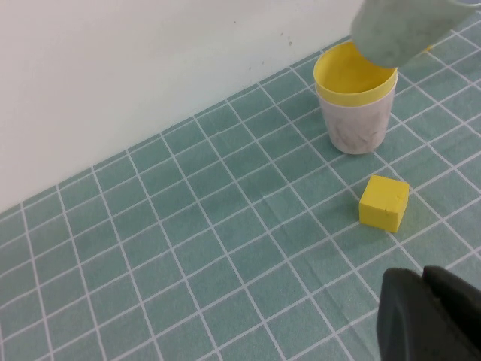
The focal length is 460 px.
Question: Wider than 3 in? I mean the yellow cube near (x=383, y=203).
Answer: Nope

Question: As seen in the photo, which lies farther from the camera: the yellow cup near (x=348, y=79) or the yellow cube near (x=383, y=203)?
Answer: yellow cup

